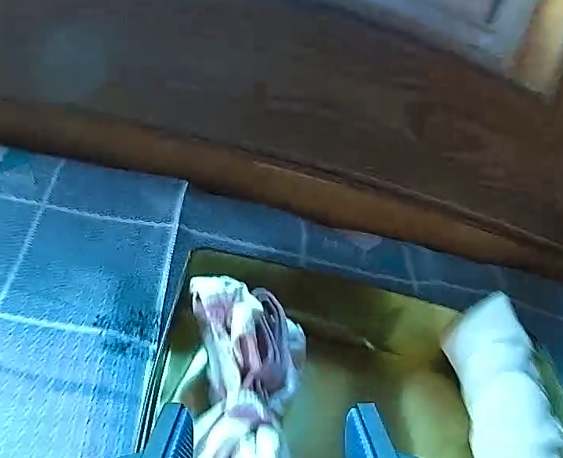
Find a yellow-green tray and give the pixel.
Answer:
(357, 390)

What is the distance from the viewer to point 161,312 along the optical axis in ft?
1.037

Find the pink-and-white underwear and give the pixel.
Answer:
[244,421]

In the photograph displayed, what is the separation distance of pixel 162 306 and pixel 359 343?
0.146 metres

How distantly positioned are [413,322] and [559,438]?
14.0 cm

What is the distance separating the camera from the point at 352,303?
1.123ft

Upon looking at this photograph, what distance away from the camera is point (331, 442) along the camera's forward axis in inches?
10.81

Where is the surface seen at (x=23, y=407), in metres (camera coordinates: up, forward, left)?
(-0.095, 0.225, 0.143)

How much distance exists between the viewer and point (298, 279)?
0.335 metres

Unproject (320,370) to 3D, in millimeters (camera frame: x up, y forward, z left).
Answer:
(-97, 320, -27)

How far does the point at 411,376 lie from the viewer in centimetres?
34.0

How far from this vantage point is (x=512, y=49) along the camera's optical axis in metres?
0.431

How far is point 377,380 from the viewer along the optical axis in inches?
12.90

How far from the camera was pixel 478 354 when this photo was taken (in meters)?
0.320
